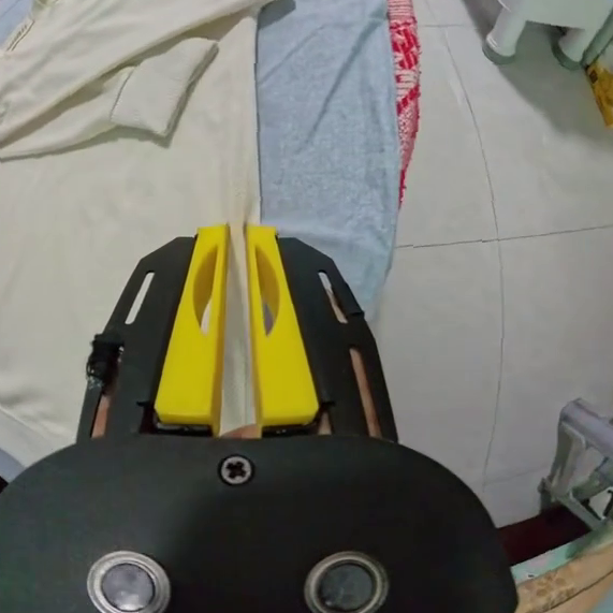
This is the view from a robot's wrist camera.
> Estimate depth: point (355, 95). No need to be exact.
The camera is 0.17 meters from point (355, 95).
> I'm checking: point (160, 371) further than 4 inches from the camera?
No
